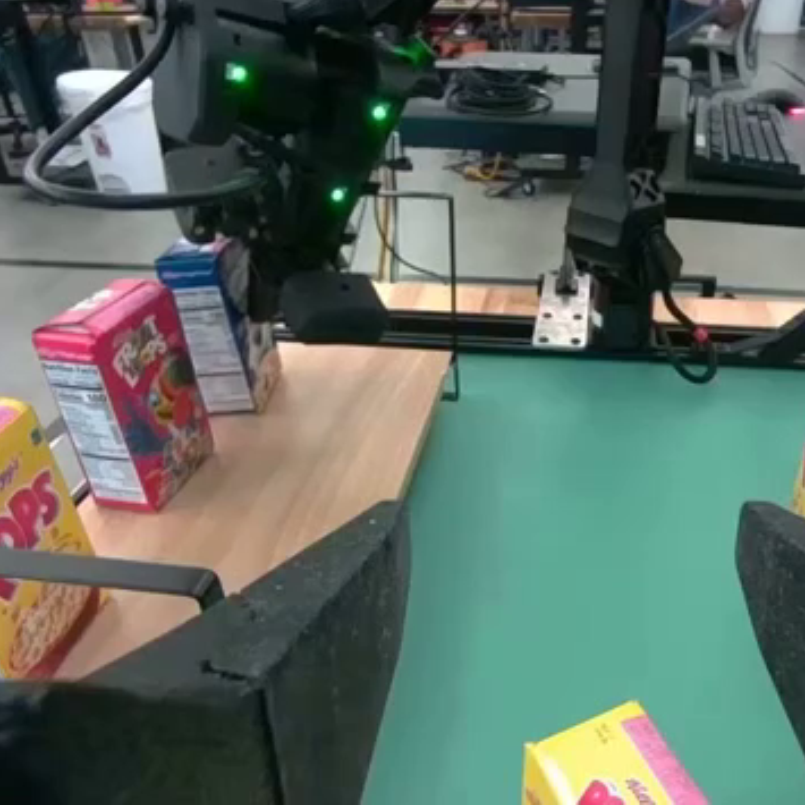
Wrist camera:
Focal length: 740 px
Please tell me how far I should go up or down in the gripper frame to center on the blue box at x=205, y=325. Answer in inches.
2.5 in down
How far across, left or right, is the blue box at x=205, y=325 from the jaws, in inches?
8.6 in to the left
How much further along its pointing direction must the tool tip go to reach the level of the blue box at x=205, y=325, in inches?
15.3 in
